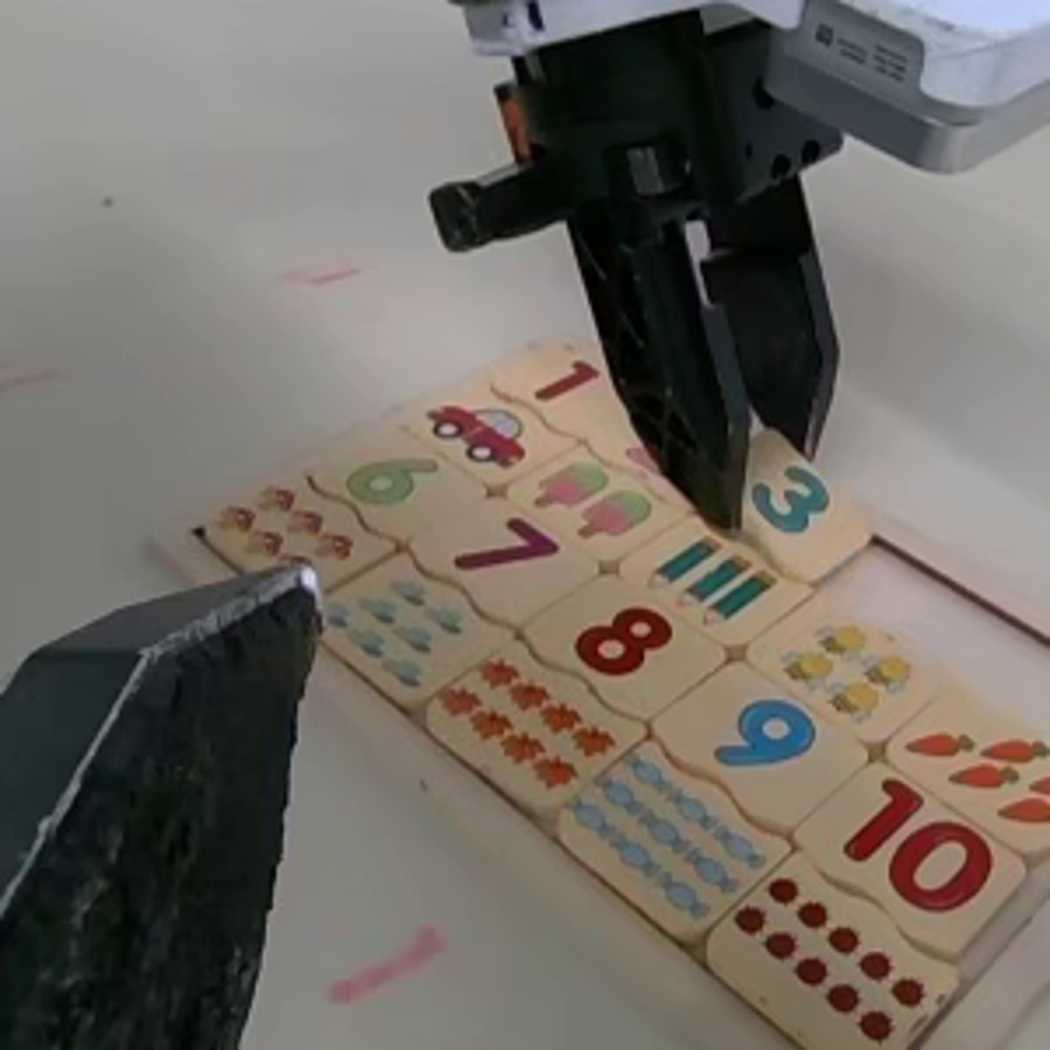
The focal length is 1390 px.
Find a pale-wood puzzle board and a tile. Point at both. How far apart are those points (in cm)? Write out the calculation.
Pale-wood puzzle board: pixel (834, 796), depth ≈ 26.1 cm
Tile: pixel (824, 967), depth ≈ 23.1 cm
Difference in the image plane ≈ 2.4 cm
Depth difference = 26.1 - 23.1 = 3.0 cm
Distance = sqrt(difference in the image plane^2 + depth difference^2) = sqrt(2.4^2 + 3.0^2) = 3.8 cm
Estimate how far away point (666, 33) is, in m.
0.25
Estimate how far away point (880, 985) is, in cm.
23.0
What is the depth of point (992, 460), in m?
0.35
